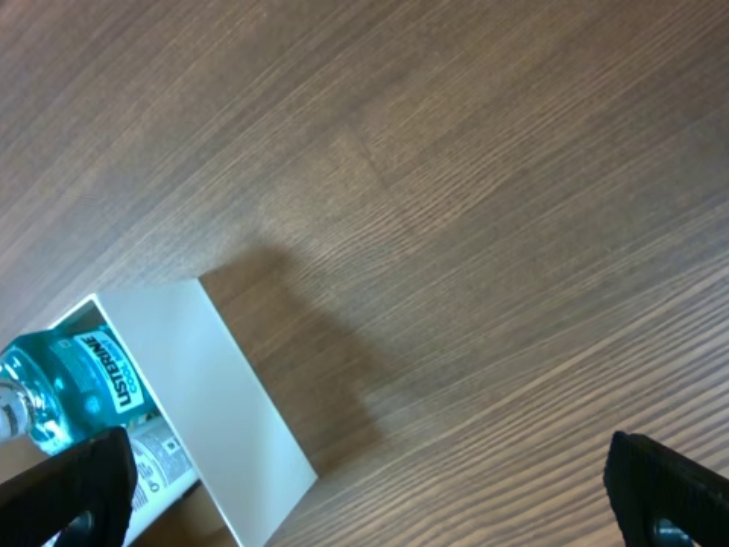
Relative to the gripper, the mouthwash bottle @ column 64, row 392 is on the left.
Along the gripper's pointing direction, the mouthwash bottle @ column 64, row 392 lies ahead of the fingertips by 5.7 inches.
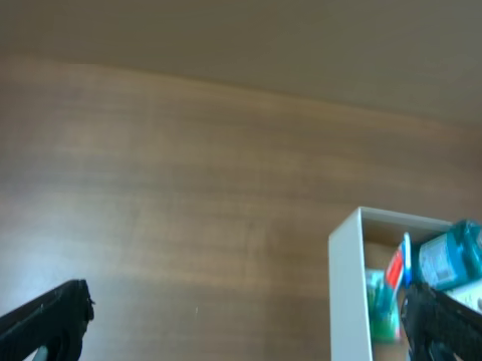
Relative to the gripper, the mouthwash bottle @ column 455, row 259 is on the right.
Along the gripper's pointing direction, the mouthwash bottle @ column 455, row 259 lies ahead of the fingertips by 10.0 inches.
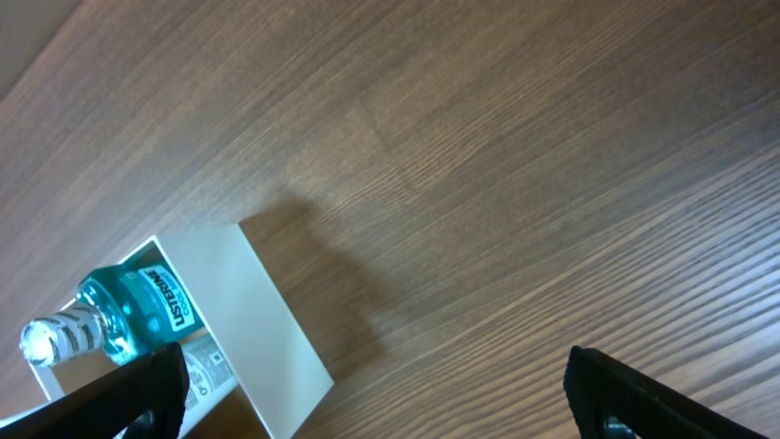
Relative to the gripper, the mouthwash bottle @ column 131, row 315 is on the left.
Along the gripper's pointing direction, the mouthwash bottle @ column 131, row 315 lies ahead of the fingertips by 5.7 inches.
